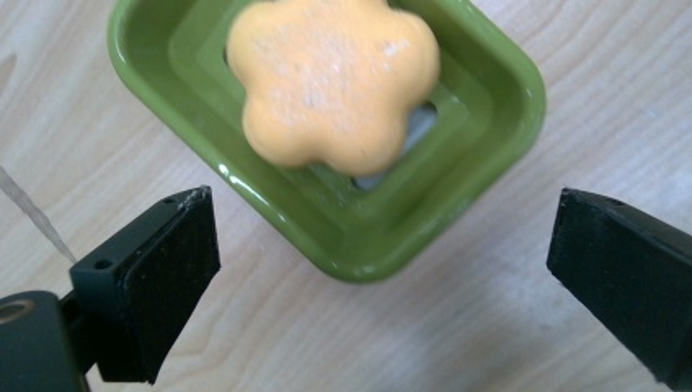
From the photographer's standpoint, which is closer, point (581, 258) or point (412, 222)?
point (581, 258)

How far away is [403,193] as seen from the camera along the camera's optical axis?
138 millimetres

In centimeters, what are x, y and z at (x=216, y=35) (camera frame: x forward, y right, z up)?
(12.9, -4.8, 5.9)

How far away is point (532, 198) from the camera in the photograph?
142mm

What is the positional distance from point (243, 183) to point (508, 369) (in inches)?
5.47

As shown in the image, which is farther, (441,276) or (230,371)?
(230,371)

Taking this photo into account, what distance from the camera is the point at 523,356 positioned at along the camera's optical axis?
0.15 metres

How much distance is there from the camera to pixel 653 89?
0.419 ft

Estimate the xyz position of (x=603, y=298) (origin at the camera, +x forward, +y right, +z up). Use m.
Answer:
(0.078, 0.057, -0.023)

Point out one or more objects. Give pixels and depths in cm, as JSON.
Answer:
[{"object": "green dish", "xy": [498, 105], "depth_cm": 12.1}]

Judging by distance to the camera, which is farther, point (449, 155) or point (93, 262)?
point (449, 155)

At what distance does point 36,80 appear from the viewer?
0.546ft

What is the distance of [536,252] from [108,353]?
14.7cm

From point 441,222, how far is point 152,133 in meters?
0.13

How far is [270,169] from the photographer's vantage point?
0.13 meters

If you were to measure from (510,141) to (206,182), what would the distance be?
0.415 ft

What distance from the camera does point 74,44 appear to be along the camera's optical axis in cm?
16.0

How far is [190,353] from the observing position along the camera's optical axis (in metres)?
0.18
